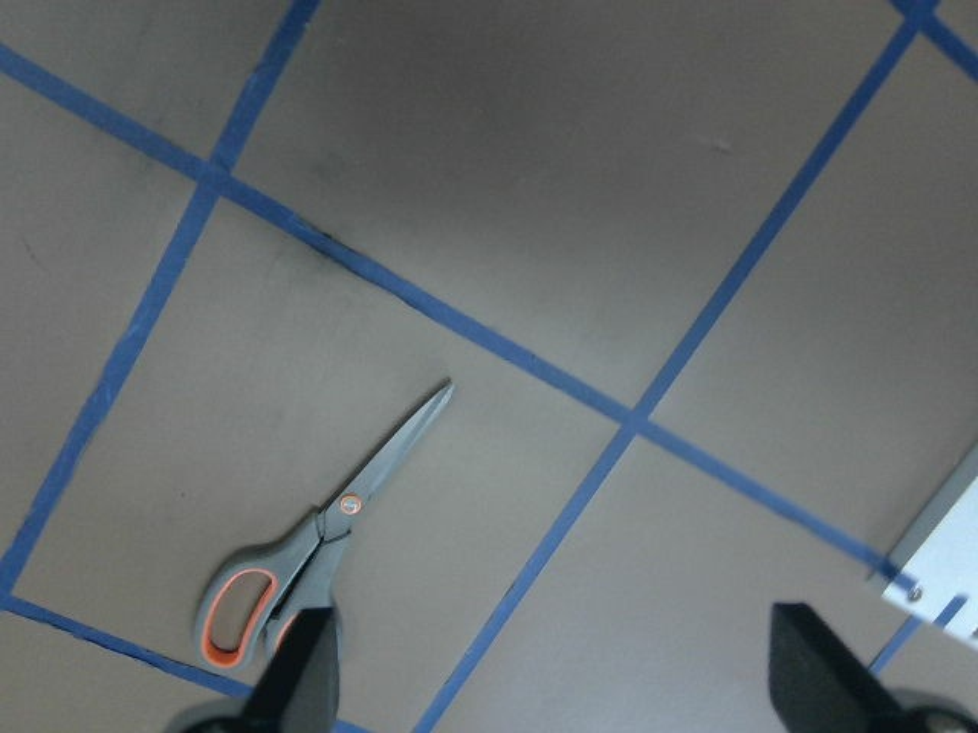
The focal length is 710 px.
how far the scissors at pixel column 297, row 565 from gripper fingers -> 9.3 inches in a straight line.
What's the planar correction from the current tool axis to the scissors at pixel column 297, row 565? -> Shift 4.5 inches to the left and 2.5 inches down.
